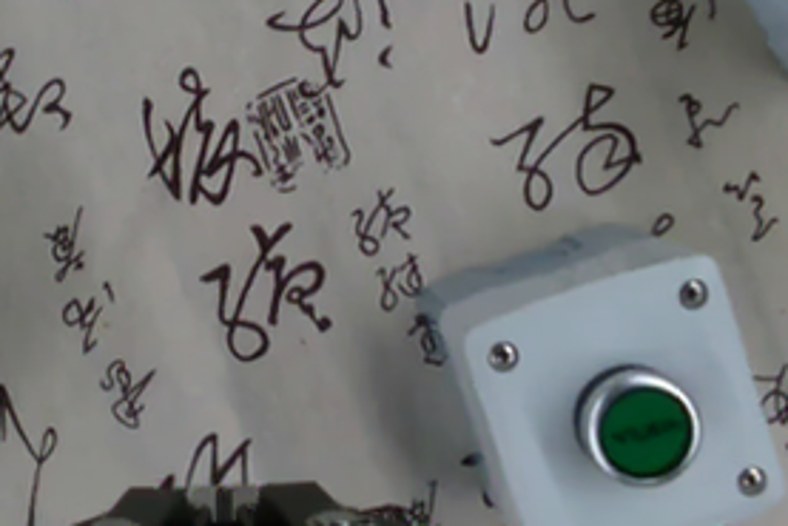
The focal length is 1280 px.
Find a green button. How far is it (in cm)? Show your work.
Pixel: (650, 430)
Edge pixels: (602, 424), (692, 442)
Size in the image = sqrt((692 - 602)^2 + (442 - 424)^2) = 92 px
Actual size: about 2.3 cm
Depth = focal length * actual size / size in the image = 1280 * 2.3 / 92 = 32.0 cm
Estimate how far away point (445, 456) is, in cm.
40.8
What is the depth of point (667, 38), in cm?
40.0
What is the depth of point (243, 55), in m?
0.395
